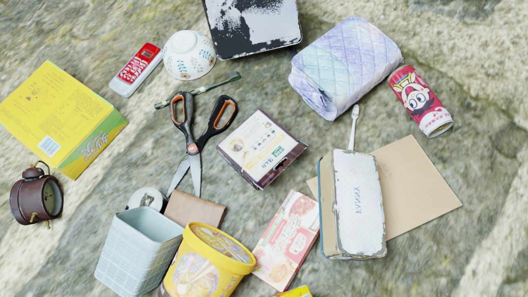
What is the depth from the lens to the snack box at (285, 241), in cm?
61.6
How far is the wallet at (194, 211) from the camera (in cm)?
64.8
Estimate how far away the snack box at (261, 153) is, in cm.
67.8
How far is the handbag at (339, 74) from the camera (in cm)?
70.8
